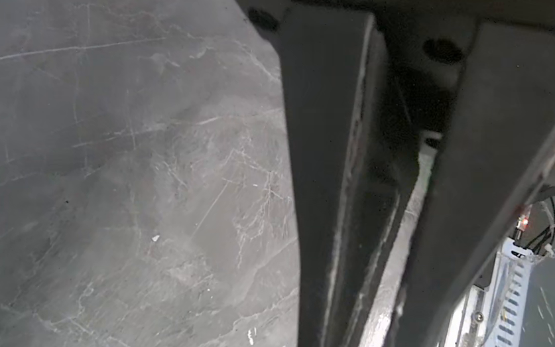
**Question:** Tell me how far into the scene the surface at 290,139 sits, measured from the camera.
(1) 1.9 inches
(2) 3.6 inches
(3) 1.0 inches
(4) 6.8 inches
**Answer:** 2

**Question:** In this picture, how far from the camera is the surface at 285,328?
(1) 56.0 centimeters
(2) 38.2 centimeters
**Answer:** 2

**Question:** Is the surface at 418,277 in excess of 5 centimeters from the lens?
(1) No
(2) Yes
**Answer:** 2

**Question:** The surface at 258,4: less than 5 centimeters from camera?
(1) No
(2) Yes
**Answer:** 1

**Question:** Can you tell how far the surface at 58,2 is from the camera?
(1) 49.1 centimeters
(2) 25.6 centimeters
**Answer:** 1

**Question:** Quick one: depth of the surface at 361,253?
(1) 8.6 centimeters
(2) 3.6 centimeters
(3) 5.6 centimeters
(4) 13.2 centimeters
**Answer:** 1

